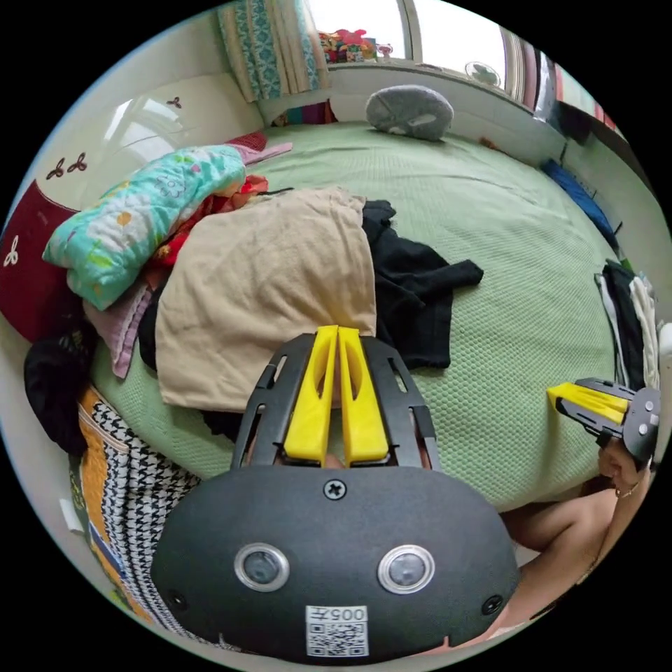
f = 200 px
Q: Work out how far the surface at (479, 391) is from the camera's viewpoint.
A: 188 mm, roughly.
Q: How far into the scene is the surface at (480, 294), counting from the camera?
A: The surface at (480, 294) sits about 221 mm away.
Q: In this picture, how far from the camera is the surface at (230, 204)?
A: About 350 mm from the camera.
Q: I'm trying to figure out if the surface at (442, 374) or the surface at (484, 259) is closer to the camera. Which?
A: That's the surface at (442, 374).
